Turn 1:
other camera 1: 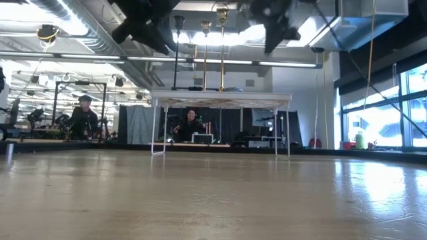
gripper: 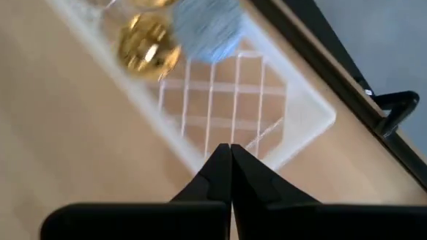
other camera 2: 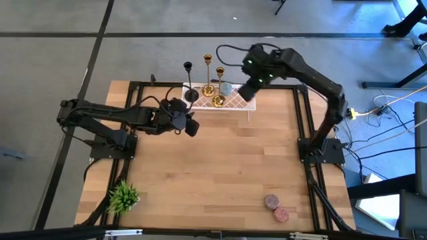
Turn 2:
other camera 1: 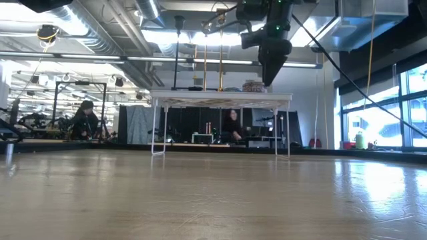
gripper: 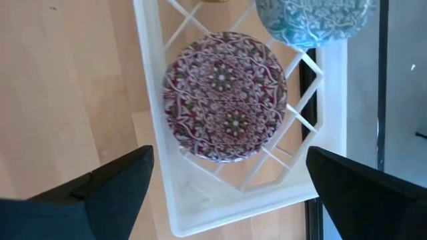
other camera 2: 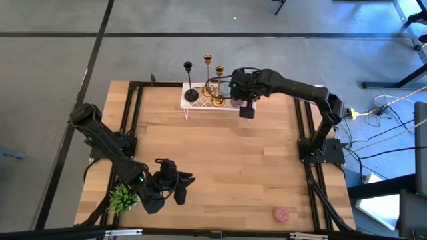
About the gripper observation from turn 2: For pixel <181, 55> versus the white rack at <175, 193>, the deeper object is the white rack at <175, 193>.
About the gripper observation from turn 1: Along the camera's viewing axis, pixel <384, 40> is 1.184m out.
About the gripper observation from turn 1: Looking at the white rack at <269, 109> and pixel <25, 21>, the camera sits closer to the white rack at <269, 109>.
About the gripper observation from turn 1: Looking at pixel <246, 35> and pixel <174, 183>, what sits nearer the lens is pixel <246, 35>.
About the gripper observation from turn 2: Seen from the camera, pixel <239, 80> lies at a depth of 0.099m.
